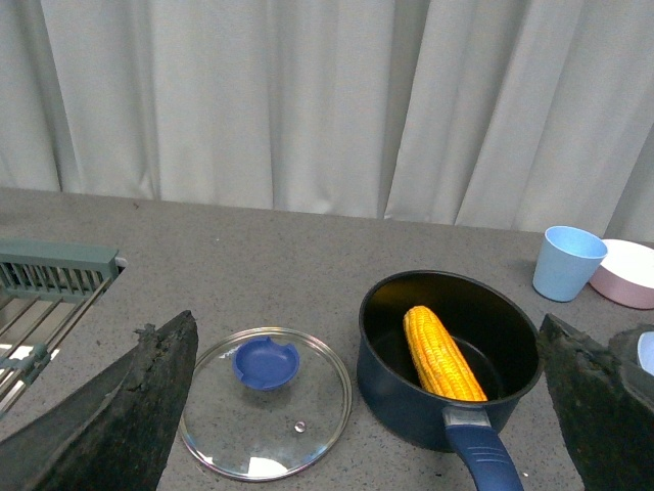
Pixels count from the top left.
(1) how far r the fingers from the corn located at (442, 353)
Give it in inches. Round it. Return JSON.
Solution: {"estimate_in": 12}
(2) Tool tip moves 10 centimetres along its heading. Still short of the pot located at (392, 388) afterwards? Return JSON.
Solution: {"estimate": true}
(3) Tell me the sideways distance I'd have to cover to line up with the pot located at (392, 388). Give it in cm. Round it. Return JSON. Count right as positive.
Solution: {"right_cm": 5}
